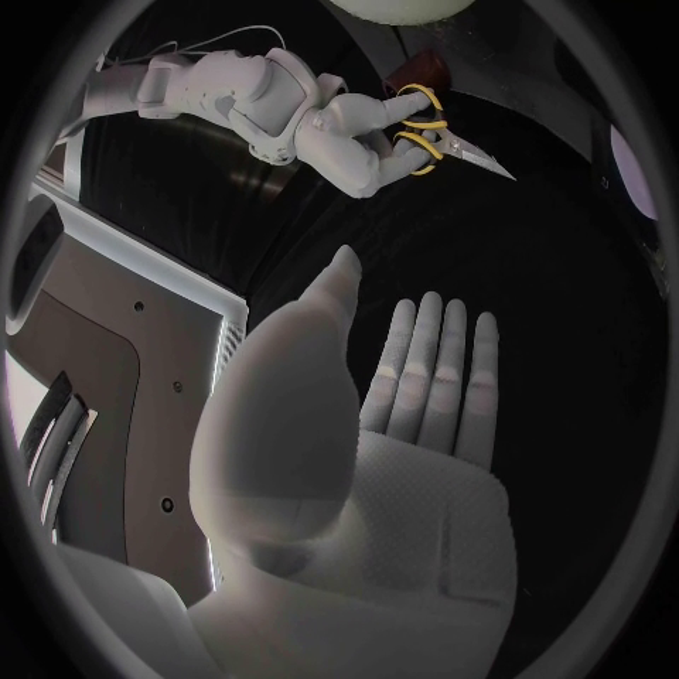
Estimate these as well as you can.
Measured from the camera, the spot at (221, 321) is 138.3 cm away.
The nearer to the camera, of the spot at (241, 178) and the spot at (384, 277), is the spot at (384, 277).
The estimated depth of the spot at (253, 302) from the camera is 155.3 cm.
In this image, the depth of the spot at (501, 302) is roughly 32.9 cm.
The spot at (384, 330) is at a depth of 54.9 cm.
